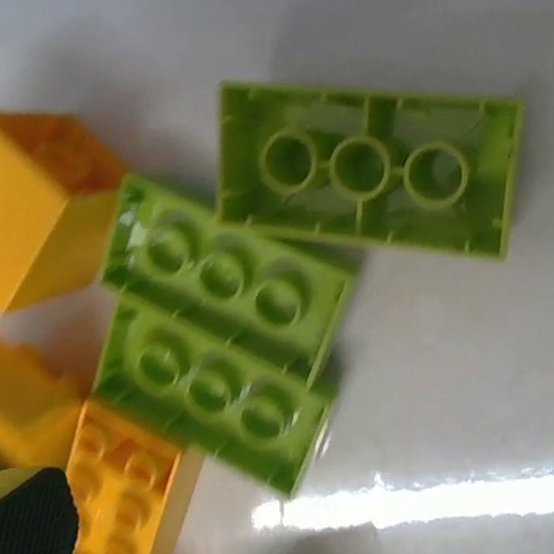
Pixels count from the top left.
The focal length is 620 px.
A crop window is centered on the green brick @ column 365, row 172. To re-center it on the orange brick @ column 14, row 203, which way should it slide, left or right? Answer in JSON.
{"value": "left"}
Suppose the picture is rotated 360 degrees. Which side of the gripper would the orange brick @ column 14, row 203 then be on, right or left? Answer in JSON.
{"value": "left"}
